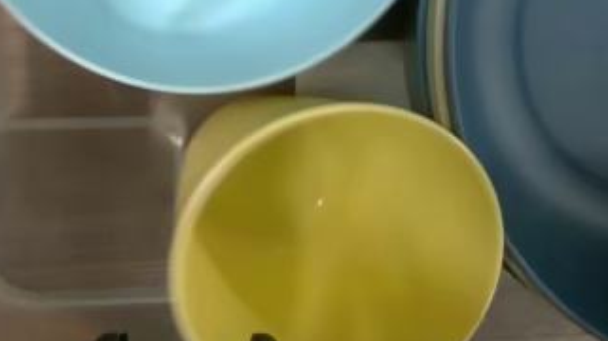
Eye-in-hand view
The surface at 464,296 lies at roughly 6.5 inches from the camera.
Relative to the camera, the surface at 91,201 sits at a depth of 8.4 inches.
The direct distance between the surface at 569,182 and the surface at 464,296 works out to 3.1 inches.
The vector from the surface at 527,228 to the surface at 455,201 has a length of 1.8 inches.
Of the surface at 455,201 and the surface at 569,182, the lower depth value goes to the surface at 455,201.
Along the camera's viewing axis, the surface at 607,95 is 8.7 inches out.
